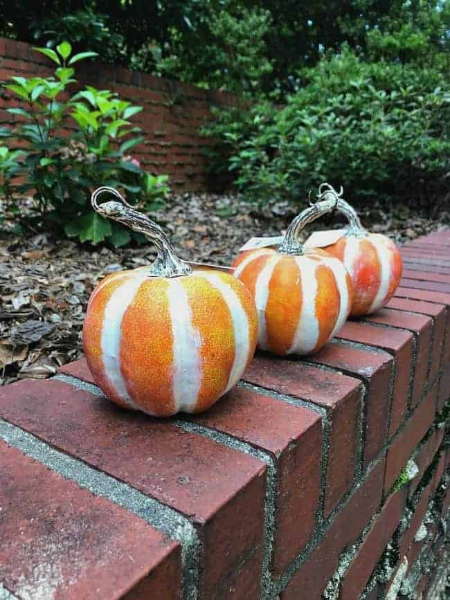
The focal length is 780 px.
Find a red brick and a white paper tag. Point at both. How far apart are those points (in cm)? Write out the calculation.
Red brick: at (286, 455), depth ≈ 60.6 cm
White paper tag: at (262, 242), depth ≈ 79.7 cm
Gap across the image ≈ 18.0 cm
Depth gap = 79.7 - 60.6 = 19.1 cm
Distance = √(gap across the image² + depth gap²) = √(18.0² + 19.1²) = 26.2 cm
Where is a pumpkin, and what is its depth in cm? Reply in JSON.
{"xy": [166, 329], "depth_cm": 60.2}
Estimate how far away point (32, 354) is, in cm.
96.0
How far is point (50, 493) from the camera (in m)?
0.55
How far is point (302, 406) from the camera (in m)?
0.66
